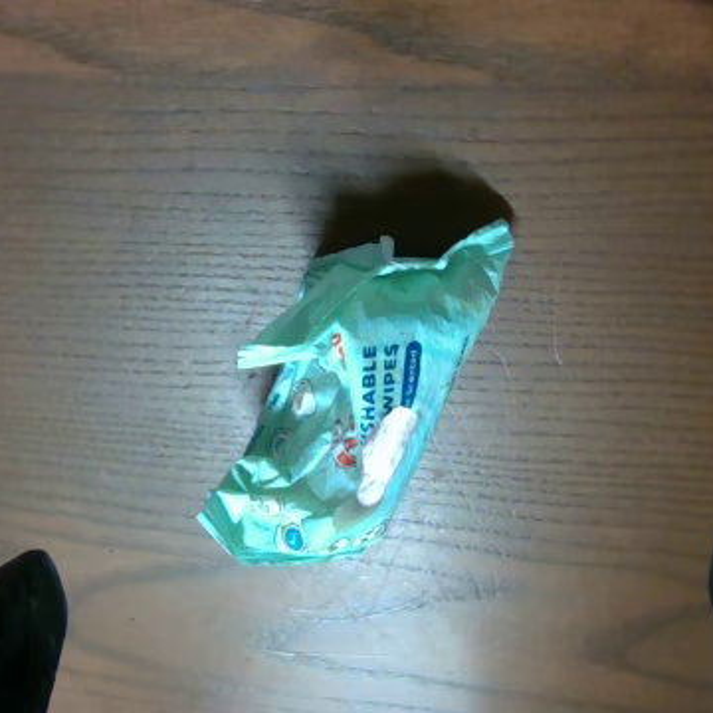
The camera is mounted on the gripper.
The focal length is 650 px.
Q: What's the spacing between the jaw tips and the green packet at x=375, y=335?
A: 0.073m.
